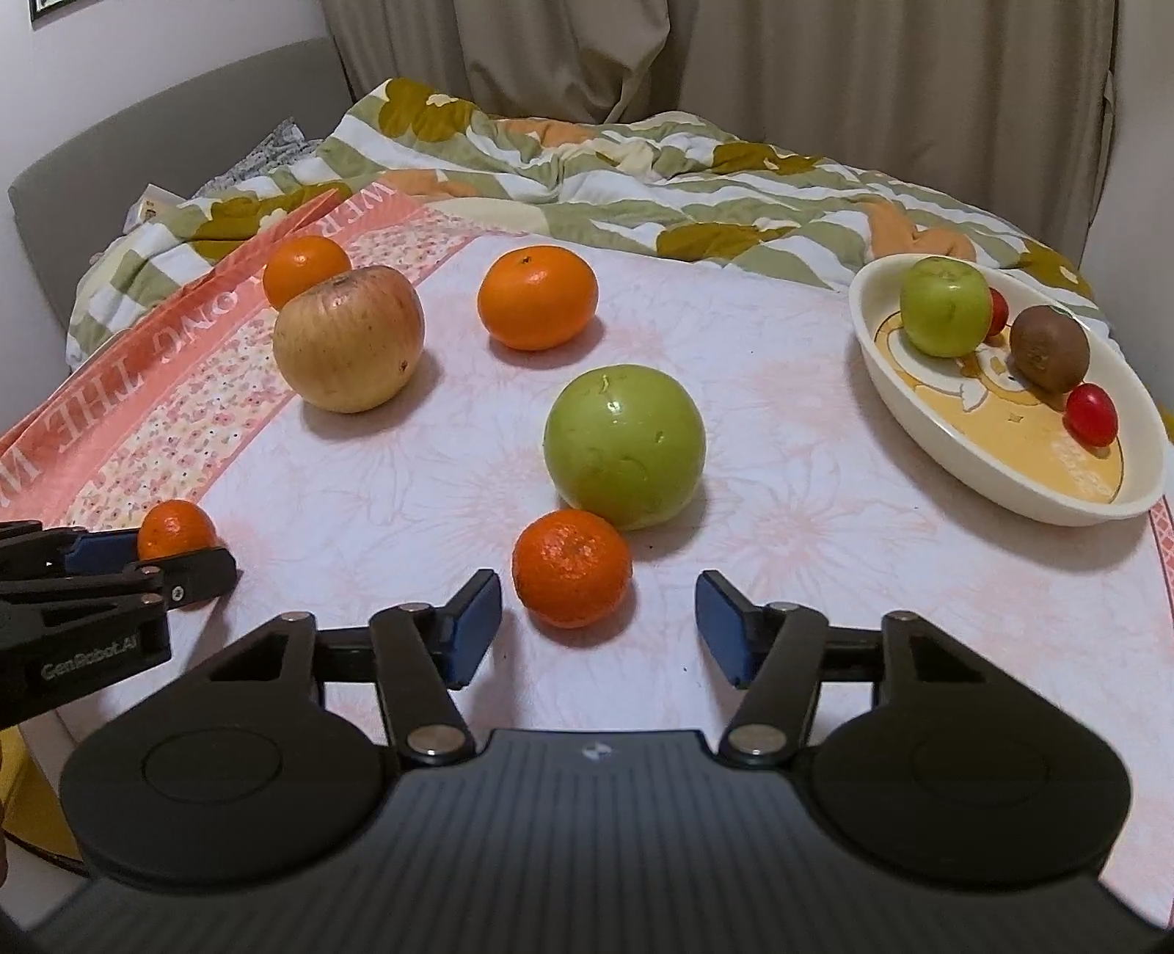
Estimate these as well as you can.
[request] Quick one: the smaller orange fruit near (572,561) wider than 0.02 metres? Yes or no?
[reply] Yes.
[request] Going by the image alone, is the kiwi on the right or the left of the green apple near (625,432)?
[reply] Right.
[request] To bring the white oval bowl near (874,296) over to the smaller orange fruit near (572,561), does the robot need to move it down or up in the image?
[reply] Down.
